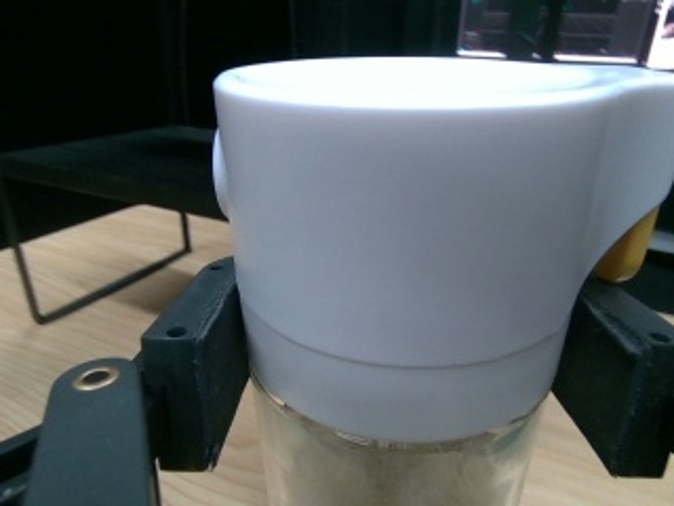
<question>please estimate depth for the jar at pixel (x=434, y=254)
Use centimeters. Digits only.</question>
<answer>5.6</answer>
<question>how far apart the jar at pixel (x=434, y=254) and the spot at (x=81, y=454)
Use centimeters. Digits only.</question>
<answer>4.8</answer>
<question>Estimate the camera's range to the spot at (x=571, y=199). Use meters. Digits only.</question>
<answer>0.057</answer>
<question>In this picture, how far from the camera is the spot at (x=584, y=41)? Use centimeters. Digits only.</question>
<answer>160.4</answer>
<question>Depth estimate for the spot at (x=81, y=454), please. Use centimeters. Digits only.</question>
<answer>5.4</answer>
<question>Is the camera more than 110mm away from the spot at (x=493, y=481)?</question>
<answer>nope</answer>
